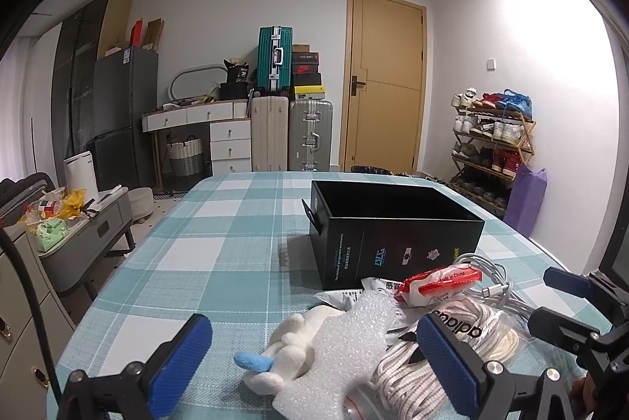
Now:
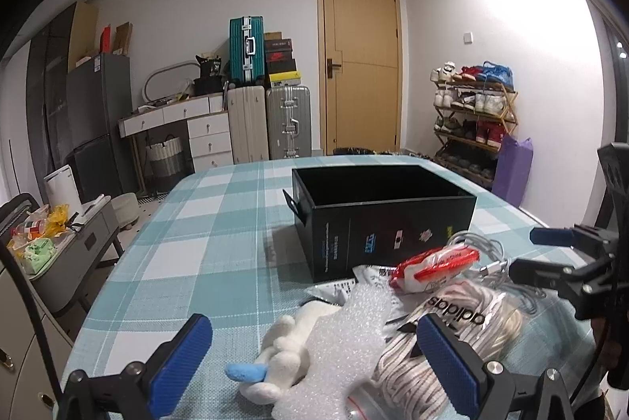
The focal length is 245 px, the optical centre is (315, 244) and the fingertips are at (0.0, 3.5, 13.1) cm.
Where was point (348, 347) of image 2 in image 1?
[352, 346]
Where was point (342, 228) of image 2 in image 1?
[355, 240]
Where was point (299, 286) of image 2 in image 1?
[309, 291]
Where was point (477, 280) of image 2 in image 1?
[478, 299]
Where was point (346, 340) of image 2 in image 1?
[351, 340]
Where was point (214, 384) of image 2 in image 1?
[219, 373]
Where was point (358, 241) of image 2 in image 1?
[369, 254]
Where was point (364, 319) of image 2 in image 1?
[368, 322]
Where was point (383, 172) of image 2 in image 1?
[398, 191]
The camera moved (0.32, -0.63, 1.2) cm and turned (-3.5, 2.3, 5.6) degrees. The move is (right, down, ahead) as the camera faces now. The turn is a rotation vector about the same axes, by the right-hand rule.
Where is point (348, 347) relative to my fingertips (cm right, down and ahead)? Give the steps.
In image 1: (352, 346)
Lens distortion: small
With the camera's turn undone = (352, 346) rotated by (3.5, -2.3, -5.6) degrees = (350, 325)
Disparity in y = 325 - 347 = -22 px
Pixels from centre = 325 - 244 = 81 px
Depth = (focal length × move down - pixels from centre × move ahead) / disparity = (245 × (-0.63) - 81 × 1.2) / (-22) = (-154.35 - 97.2) / (-22) = -251.55 / (-22) = 11.4 cm
Right of the camera ≈ 1.7 cm
Down from the camera ≈ 5.1 cm
From the fingertips = (right, down, depth) - fingertips = (1.7, 5.1, 11.4) - (0.0, 3.5, 13.1) = (1.7, 1.6, -1.7) cm
Between the fingers? maybe
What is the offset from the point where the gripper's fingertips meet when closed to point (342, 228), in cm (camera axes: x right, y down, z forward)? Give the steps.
In image 1: (355, 240)
Lens distortion: small
With the camera's turn undone = (355, 240) rotated by (3.5, -2.3, -5.6) degrees = (344, 222)
Disparity in y = 222 - 228 = -6 px, too small to triangulate
Estimated depth ≈ 19.5 cm
Right of the camera = (x - centre x) × depth / focal length = (342 - 315) × 19.5 / 245 = 2.1 cm
Down from the camera = (y - centre y) × depth / focal length = (228 - 244) × 19.5 / 245 = -1.3 cm
From the fingertips = (right, down, depth) - fingertips = (2.1, -1.3, 19.5) - (0.0, 3.5, 13.1) = (2.1, -4.8, 6.4) cm
Between the fingers? no
